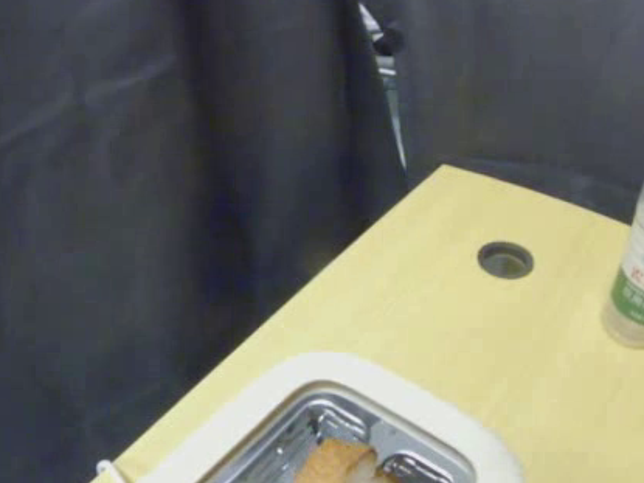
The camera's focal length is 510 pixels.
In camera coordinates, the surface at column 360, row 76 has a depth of 66.3 centimeters.
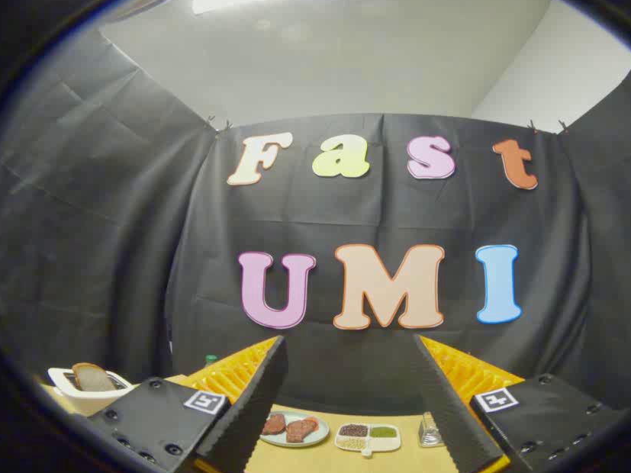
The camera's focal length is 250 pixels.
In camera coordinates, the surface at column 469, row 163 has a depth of 78.3 centimeters.
